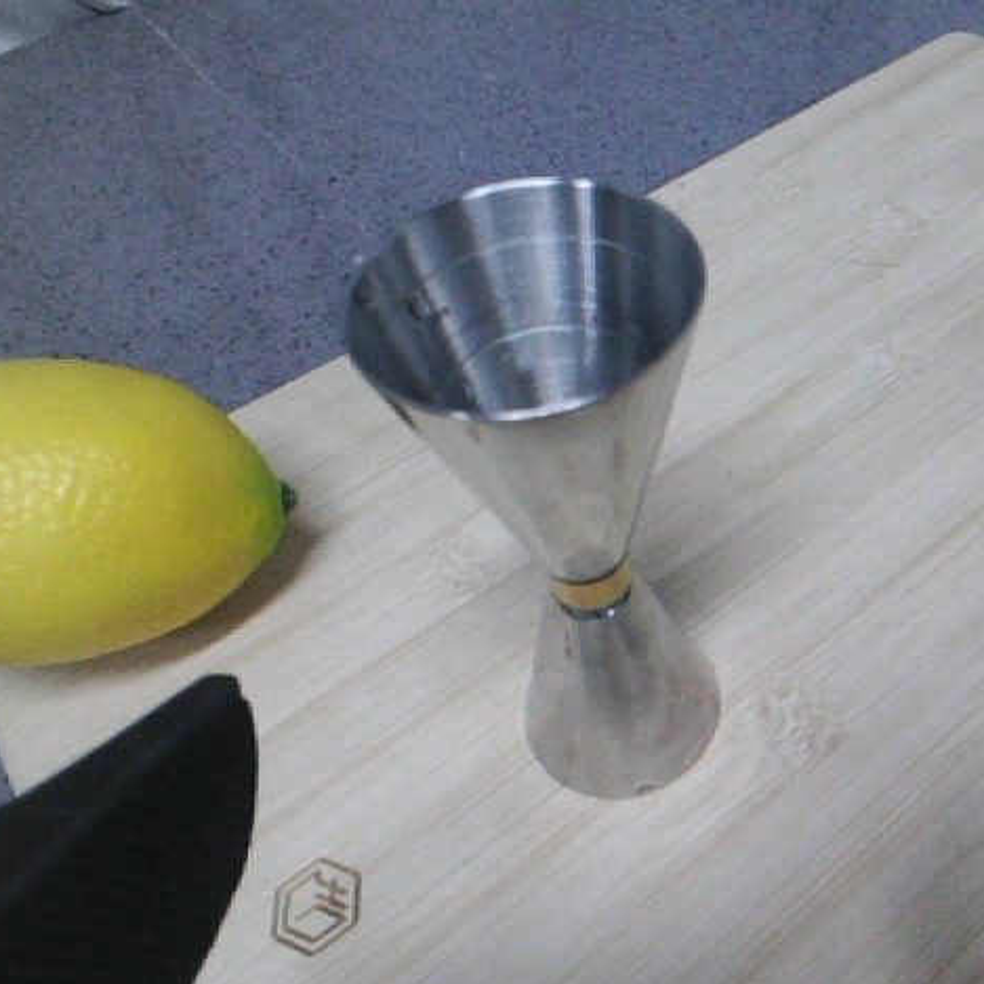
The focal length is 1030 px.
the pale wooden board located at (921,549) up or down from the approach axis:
down
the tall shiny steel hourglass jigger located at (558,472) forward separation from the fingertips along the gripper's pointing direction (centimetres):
2.7
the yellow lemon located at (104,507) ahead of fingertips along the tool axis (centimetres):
9.0
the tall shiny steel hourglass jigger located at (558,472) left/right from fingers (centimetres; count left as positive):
1.1
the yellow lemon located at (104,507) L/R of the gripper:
left
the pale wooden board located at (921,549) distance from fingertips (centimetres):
13.9
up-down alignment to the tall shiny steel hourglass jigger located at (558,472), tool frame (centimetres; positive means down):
-2.4
